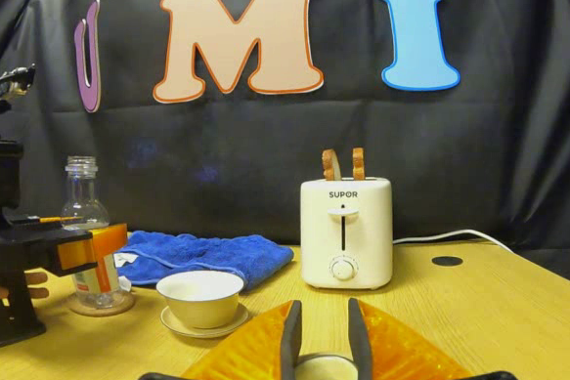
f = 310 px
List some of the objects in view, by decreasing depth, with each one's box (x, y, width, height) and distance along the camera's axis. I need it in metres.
1. purple letter U: [74, 0, 27, 113], 0.599 m
2. blue towel: [114, 231, 179, 59], 0.466 m
3. white toaster: [300, 177, 93, 112], 0.399 m
4. clear plastic bottle: [60, 155, 61, 154], 0.276 m

